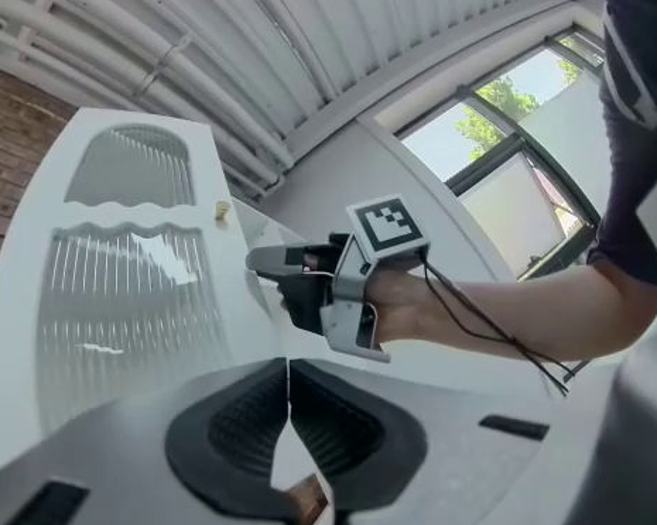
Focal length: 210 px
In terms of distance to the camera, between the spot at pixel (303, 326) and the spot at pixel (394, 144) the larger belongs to the spot at pixel (394, 144).
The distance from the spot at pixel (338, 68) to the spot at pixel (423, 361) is 2.0m.
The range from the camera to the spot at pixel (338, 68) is 1.3m.
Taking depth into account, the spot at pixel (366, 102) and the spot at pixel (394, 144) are 0.5m apart.
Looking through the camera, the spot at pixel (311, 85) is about 1.3m away.
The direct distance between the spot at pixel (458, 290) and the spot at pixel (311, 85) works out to 1.8m.
